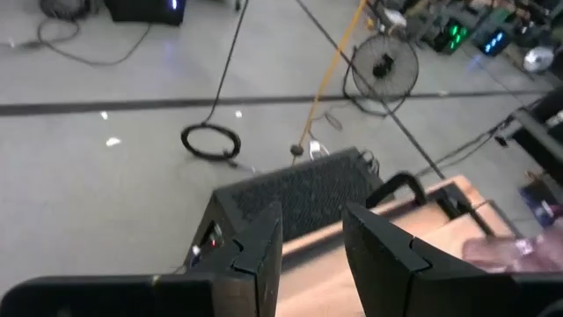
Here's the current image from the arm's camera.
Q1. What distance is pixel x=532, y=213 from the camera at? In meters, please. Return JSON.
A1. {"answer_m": 2.41}

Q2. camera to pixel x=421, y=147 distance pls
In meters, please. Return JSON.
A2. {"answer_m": 2.27}

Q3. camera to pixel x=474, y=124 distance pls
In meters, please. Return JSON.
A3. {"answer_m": 2.97}

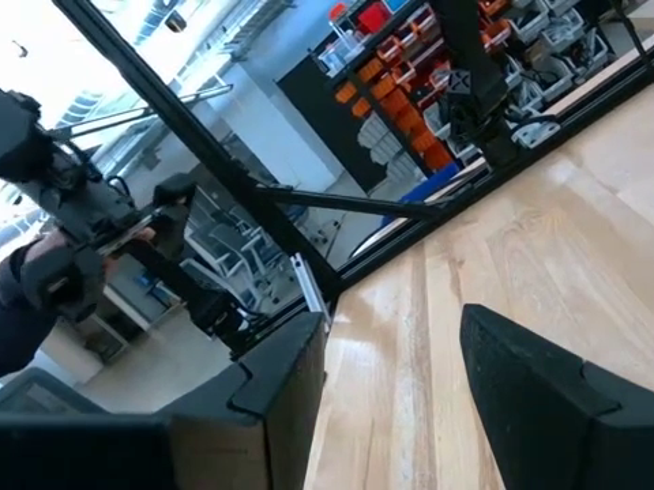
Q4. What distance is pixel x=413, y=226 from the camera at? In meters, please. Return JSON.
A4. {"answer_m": 0.74}

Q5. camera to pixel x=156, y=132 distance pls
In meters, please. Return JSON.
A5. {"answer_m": 4.78}

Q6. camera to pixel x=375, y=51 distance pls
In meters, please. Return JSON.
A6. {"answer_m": 2.51}

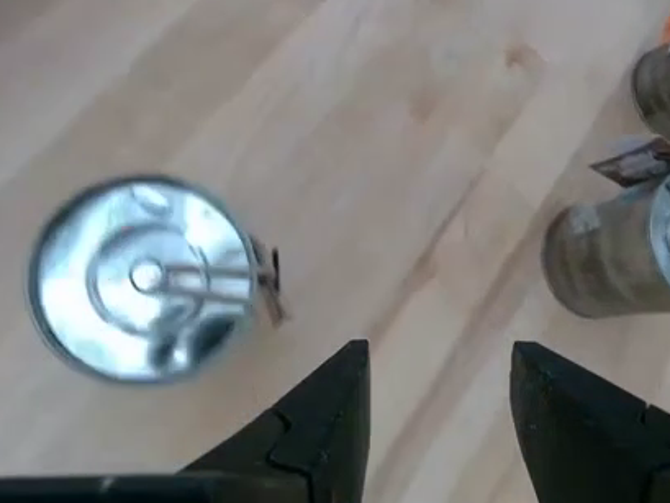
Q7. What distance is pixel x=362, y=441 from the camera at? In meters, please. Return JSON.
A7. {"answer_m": 0.09}

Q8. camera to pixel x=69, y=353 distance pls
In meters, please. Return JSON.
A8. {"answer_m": 0.18}

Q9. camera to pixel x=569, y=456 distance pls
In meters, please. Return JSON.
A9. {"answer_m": 0.07}

